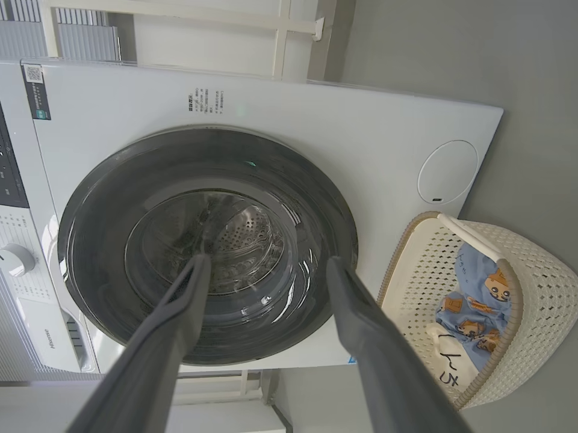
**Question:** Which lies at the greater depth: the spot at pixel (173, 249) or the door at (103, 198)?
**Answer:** the spot at pixel (173, 249)

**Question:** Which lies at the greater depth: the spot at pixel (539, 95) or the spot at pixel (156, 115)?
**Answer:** the spot at pixel (539, 95)

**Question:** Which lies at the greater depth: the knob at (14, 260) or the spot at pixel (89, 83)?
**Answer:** the knob at (14, 260)

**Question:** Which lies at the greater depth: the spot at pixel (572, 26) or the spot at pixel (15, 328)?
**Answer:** the spot at pixel (15, 328)

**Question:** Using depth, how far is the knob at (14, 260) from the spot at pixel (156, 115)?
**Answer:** 12.6 inches

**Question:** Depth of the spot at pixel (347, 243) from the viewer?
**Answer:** 19.1 inches

